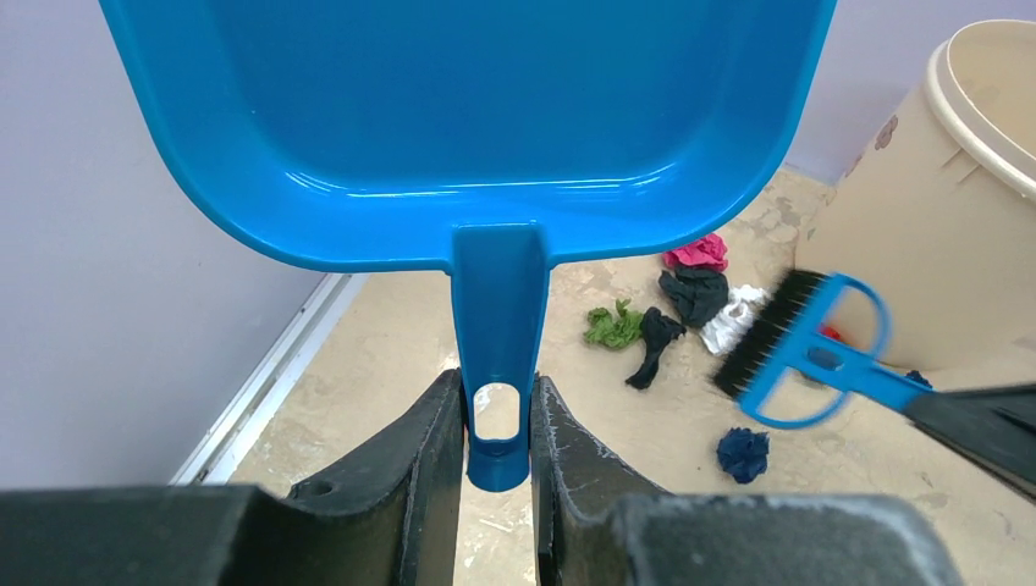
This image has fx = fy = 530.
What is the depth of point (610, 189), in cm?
12.2
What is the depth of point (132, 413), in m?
0.375
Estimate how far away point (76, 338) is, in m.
0.311
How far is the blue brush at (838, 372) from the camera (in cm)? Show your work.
True size ≈ 8.2 cm
Opposite edges: (759, 315), (884, 406)
Size in pixels = √((884 − 759)² + (406 − 315)²) = 155 px
Distance = focal length × true size ÷ size in pixels = 530 × 8.2 ÷ 155 = 28.0 cm
